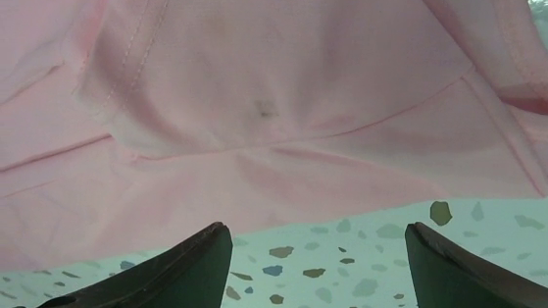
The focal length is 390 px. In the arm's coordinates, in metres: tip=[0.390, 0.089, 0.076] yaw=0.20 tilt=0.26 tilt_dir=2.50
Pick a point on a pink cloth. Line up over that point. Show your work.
Pink cloth: pixel (248, 84)
Going straight down, the gripper lands at: (340, 136)
Offset right in the picture ≈ -0.046 m
Offset up in the picture ≈ 0.026 m
Picture right, in the arm's axes = (cos(yaw), sin(yaw)) = (cos(0.20), sin(0.20)) = (0.980, 0.199)
Picture up, in the arm's axes = (-sin(yaw), cos(yaw)) = (-0.199, 0.980)
Move = offset right * picture right + offset up * picture up = -0.046 * (0.980, 0.199) + 0.026 * (-0.199, 0.980) = (-0.050, 0.016) m
New position = tip + move = (0.390, 0.089) + (-0.050, 0.016) = (0.340, 0.105) m
Distance to move = sqrt((-0.050)^2 + 0.016^2) = 0.052 m
Lined up to begin with (within 0.02 m)? 0.052 >= 0.02, so no
